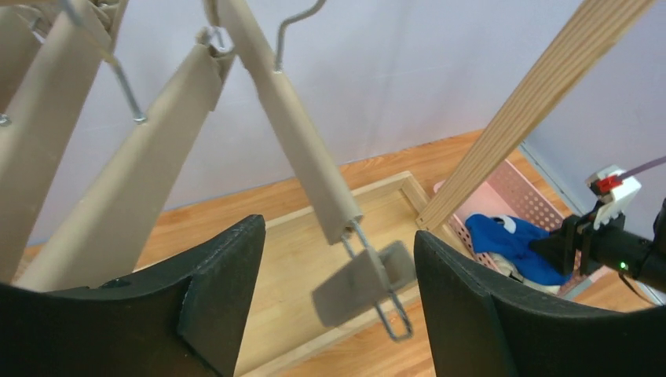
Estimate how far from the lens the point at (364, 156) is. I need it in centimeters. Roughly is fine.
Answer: 80 cm.
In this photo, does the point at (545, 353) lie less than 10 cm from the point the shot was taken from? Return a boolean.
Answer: True
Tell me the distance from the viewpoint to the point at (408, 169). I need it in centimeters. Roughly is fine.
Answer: 80 cm.
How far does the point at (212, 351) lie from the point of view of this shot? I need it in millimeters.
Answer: 94 mm.
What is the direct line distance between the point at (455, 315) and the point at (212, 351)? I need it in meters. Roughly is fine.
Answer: 0.07 m.
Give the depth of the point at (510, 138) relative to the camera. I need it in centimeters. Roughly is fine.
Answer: 44 cm.
